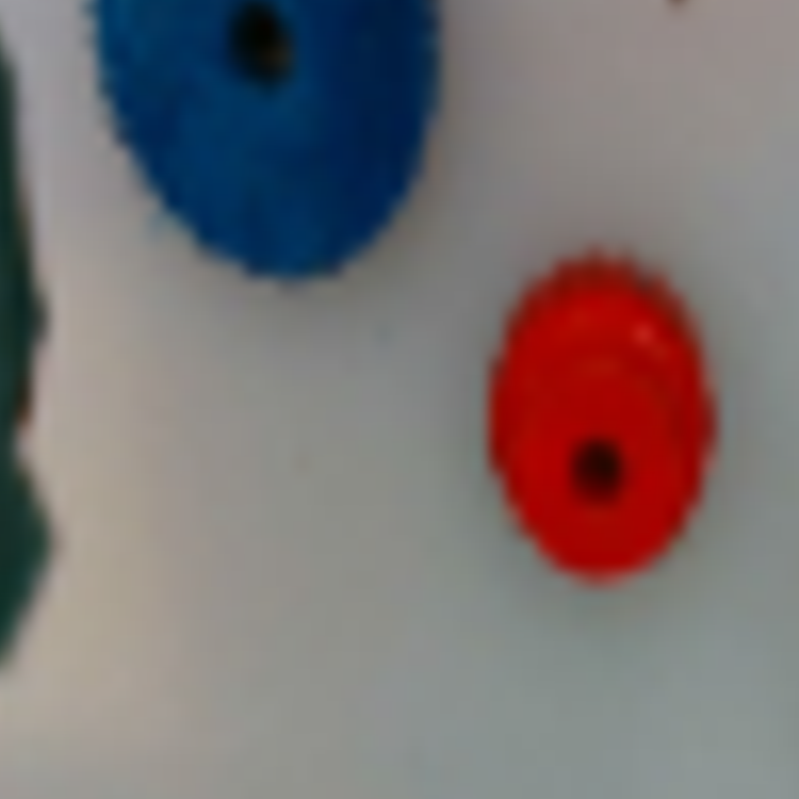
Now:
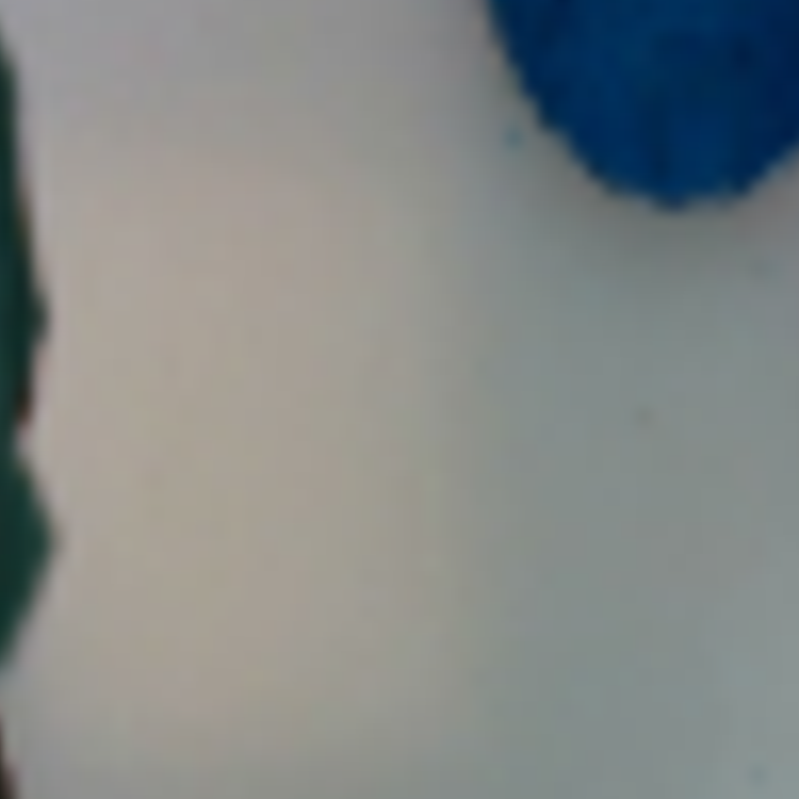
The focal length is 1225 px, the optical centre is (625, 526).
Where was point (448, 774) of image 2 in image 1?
out of view
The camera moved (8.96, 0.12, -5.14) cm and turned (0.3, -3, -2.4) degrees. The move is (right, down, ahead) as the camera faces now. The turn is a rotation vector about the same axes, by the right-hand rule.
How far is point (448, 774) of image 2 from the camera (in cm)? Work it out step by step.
In image 1: out of view, so can't triangulate
Depth by eye ≈ 39.2 cm
